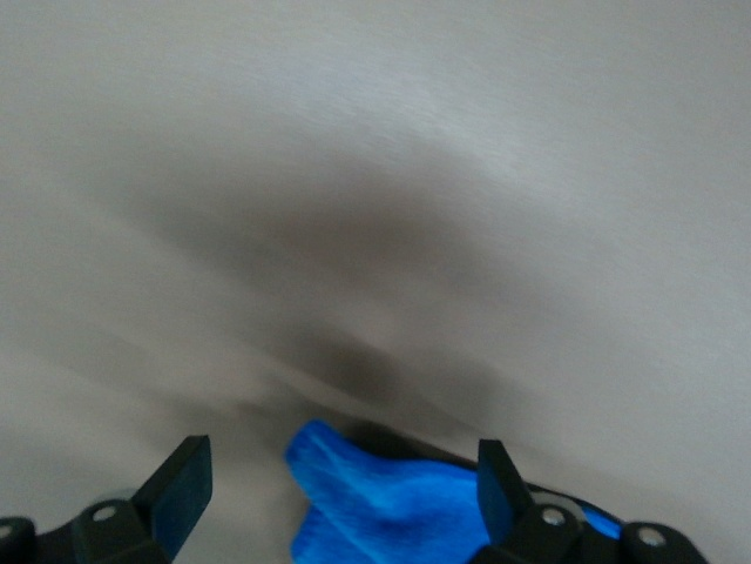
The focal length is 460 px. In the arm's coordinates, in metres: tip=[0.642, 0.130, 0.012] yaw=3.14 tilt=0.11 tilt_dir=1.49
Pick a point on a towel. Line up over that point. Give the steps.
Towel: at (387, 499)
Where the gripper would land: (349, 440)
Error right in the picture: about 0.014 m
Error up in the picture: about -0.023 m
Picture right, in the arm's axes = (cos(yaw), sin(yaw)) = (cos(3.14), sin(3.14)) = (-1.000, 0.002)
Picture up, in the arm's axes = (-sin(yaw), cos(yaw)) = (-0.002, -1.000)
Move = error right * picture right + error up * picture up = 0.014 * (-1.000, 0.002) + (-0.023) * (-0.002, -1.000) = (-0.014, 0.023) m
Goal = tip + move = (0.642, 0.130) + (-0.014, 0.023) = (0.628, 0.153) m
Length of the move = sqrt((-0.014)^2 + 0.023^2) = 0.027 m
Already lined up (within 0.02 m)? 0.027 >= 0.02, so no
